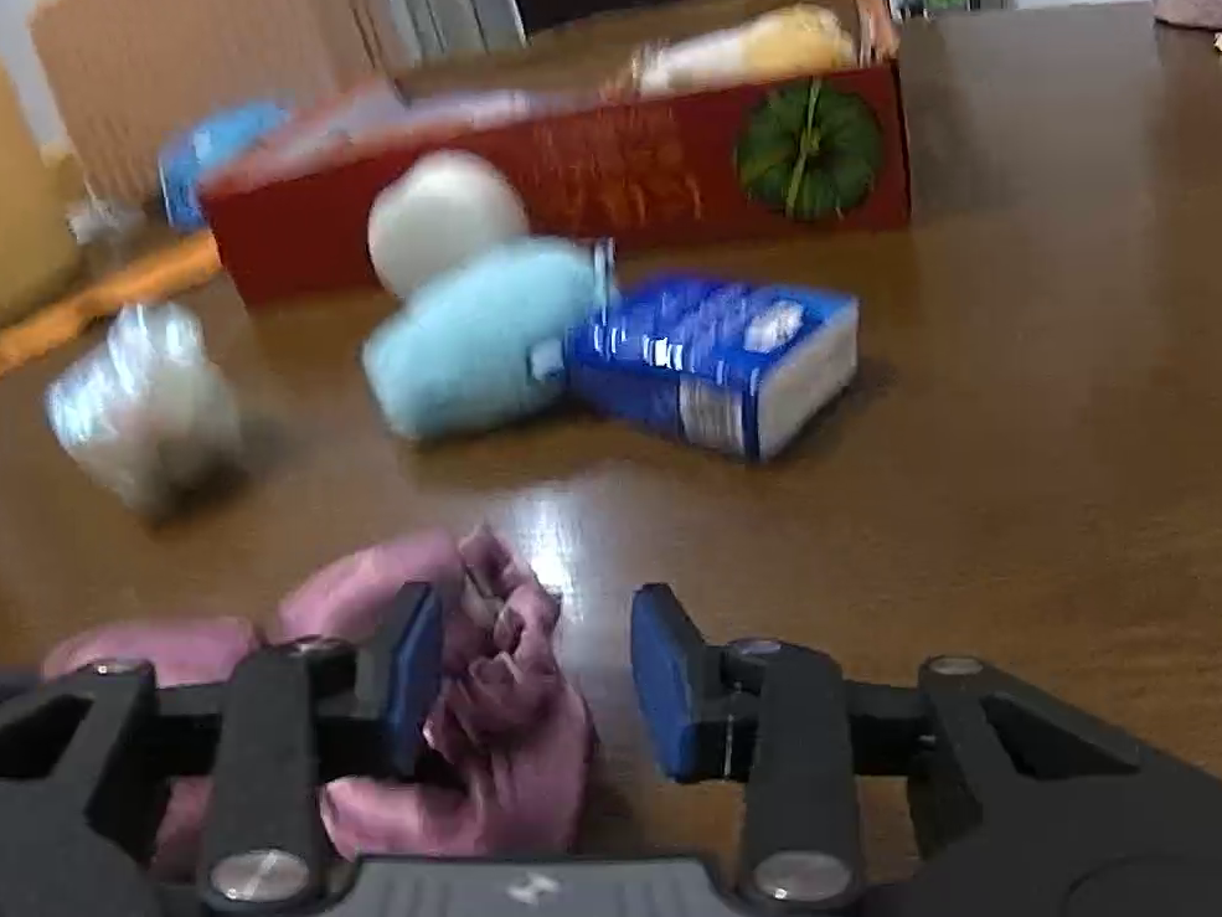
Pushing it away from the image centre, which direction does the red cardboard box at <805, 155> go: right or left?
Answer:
right
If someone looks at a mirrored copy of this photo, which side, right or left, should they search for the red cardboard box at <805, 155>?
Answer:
left
